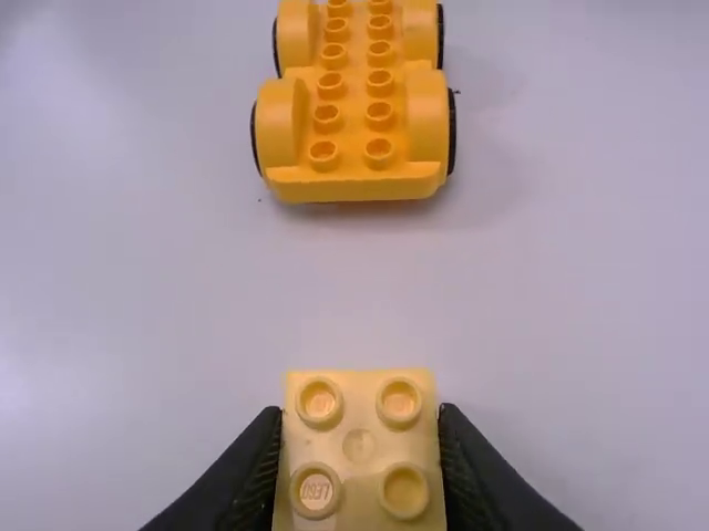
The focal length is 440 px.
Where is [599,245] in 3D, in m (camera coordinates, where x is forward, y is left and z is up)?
(0.128, -0.073, 0.008)

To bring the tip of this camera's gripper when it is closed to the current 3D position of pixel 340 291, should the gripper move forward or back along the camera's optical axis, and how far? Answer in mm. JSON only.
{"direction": "forward", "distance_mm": 33}

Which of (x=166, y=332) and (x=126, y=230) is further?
(x=126, y=230)

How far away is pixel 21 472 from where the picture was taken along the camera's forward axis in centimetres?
10.9

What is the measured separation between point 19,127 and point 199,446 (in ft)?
0.533

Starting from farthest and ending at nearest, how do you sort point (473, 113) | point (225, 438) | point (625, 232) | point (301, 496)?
point (473, 113), point (625, 232), point (225, 438), point (301, 496)

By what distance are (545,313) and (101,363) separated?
0.125 metres

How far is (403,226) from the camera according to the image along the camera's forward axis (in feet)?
0.452

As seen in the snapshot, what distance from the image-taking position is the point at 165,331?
0.126 meters

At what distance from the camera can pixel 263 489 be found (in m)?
0.076

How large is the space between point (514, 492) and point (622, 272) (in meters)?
0.089

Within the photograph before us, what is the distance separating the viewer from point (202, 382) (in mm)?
117

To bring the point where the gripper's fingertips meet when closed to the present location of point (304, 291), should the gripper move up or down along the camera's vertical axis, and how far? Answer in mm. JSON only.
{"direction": "up", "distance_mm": 29}

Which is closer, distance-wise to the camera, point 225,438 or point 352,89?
point 225,438

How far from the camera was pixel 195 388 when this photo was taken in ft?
0.381

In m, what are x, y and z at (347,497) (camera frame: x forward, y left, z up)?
(0.082, 0.002, -0.043)

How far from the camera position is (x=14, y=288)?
0.454ft

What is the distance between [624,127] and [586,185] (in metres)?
0.032

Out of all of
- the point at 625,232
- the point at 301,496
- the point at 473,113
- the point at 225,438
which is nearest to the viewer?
the point at 301,496

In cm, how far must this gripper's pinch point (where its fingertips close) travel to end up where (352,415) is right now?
0.8

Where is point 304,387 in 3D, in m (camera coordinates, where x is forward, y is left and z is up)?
(0.090, 0.011, -0.024)

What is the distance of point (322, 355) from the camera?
0.118 m

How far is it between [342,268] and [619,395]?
0.080 metres

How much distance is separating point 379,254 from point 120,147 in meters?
0.114

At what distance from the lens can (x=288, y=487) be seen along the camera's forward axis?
0.273 feet

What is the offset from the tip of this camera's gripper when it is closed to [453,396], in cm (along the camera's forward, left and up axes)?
(1.5, -2.4, 0.3)
